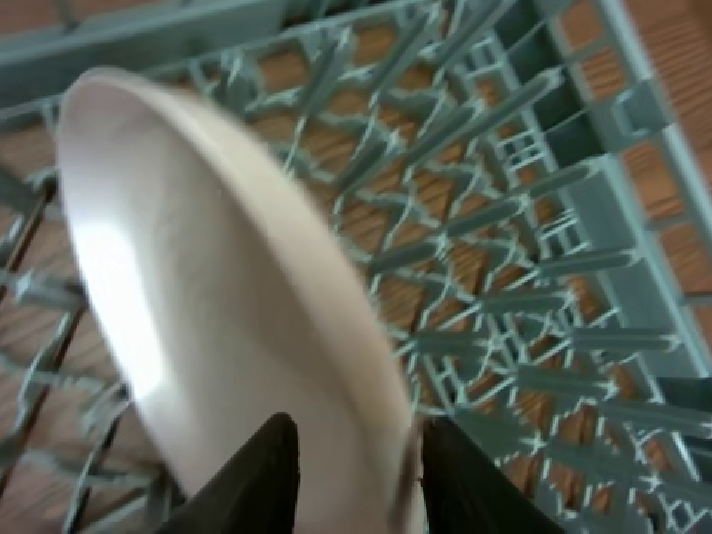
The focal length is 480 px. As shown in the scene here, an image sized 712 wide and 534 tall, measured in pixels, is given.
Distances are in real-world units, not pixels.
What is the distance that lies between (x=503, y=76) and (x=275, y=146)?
0.17 metres

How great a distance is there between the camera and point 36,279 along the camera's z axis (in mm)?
242

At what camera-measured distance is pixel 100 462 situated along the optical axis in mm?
242

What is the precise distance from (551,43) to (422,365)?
0.726ft

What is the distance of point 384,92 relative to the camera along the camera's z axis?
30.9 cm

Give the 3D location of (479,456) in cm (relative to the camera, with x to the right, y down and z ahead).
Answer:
(1.9, 2.9, 7.4)

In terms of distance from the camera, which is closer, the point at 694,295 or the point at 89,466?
the point at 89,466

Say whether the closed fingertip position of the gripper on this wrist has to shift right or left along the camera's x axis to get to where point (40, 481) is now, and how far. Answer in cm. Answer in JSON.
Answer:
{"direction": "left", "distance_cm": 15.4}

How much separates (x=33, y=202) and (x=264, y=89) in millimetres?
139

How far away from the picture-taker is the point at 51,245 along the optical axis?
9.78 inches

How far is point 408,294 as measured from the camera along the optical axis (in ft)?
0.99

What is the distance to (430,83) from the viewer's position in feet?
1.08

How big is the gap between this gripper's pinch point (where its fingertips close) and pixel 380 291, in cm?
20.3

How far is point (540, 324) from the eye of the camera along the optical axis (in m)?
0.32

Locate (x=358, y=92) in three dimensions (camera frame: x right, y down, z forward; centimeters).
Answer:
(0.2, -11.2, 30.9)

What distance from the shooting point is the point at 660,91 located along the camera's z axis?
0.873ft

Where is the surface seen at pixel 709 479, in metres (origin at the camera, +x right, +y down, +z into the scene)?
(0.252, 0.152, 0.338)

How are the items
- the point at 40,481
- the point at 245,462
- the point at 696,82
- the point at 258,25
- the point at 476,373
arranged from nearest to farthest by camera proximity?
the point at 245,462 < the point at 40,481 < the point at 258,25 < the point at 476,373 < the point at 696,82

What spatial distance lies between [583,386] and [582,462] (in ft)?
0.20

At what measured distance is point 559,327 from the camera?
0.33 m

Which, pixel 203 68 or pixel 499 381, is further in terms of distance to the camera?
pixel 499 381

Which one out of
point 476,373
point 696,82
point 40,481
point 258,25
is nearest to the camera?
point 40,481

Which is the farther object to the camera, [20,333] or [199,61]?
[199,61]

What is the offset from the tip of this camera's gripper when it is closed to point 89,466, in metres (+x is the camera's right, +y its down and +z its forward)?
(-0.133, 0.065, 0.144)

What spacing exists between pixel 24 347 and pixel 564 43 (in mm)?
352

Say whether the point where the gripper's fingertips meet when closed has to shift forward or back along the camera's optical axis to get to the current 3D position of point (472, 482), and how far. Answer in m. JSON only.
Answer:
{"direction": "back", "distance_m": 0.029}

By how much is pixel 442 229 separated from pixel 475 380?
98 millimetres
